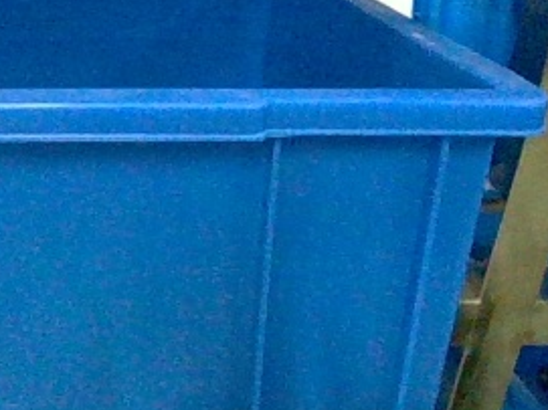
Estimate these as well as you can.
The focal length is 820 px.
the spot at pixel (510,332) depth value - 55 centimetres
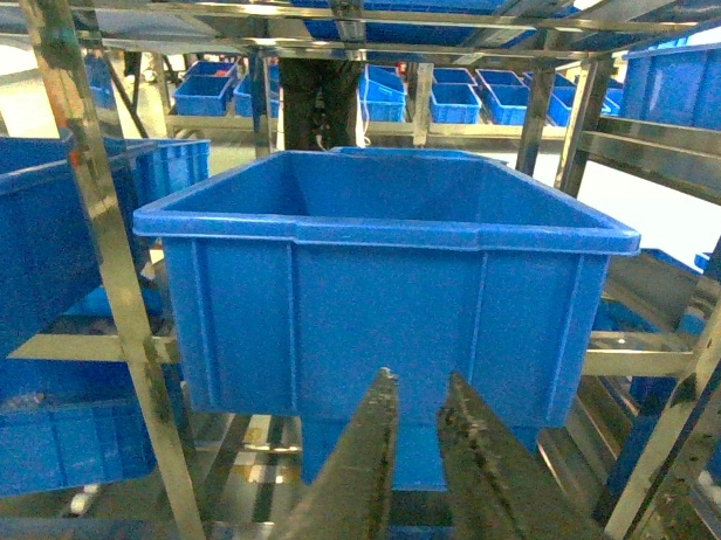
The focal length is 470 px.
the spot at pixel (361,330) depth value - 34 centimetres
